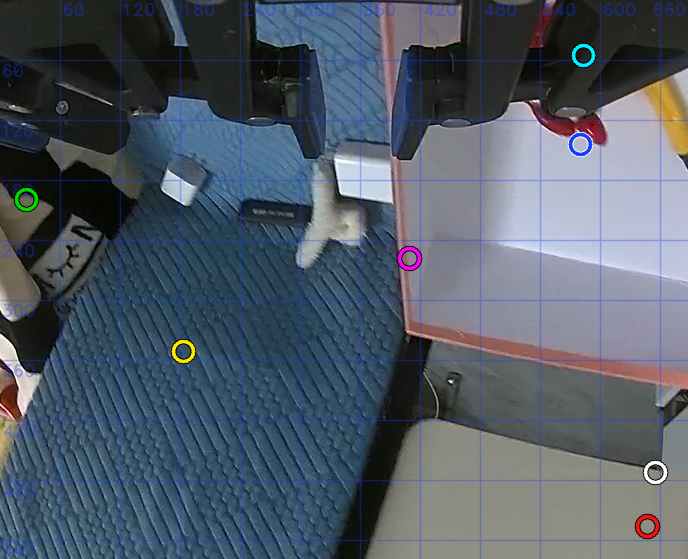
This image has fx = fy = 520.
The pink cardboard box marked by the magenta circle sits 39 centimeters from the camera.
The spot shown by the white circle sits 41 centimeters from the camera.
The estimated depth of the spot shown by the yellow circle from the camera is 51 centimeters.
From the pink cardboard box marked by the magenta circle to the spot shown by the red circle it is 33 centimeters.
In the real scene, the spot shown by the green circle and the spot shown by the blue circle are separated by 53 centimeters, point to point.
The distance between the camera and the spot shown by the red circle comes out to 38 centimeters.
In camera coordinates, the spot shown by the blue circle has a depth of 39 centimeters.
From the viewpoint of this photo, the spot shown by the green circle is 47 centimeters away.
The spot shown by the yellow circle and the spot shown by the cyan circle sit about 49 centimeters from each other.
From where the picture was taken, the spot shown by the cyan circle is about 7 centimeters away.
